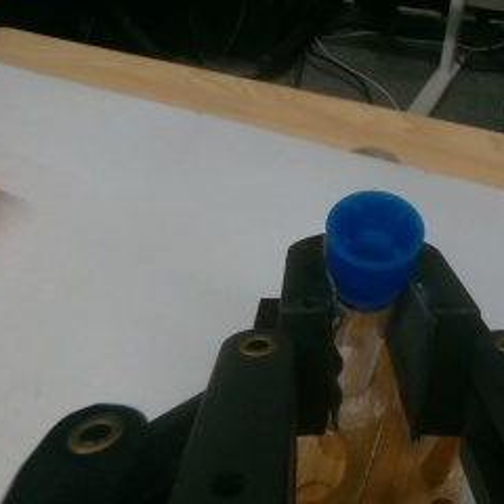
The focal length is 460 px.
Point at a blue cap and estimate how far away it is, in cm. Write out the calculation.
Location: (374, 223)
Endpoints: (374, 192), (374, 309)
Size in pixels = 309 - 192 = 117 px
Physical size ≈ 2.2 cm
Distance = focal length × physical size / size in pixels = 460 × 2.2 / 117 = 8.6 cm
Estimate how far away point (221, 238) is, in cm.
29.2
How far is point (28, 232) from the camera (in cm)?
30.3
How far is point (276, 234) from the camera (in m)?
0.292
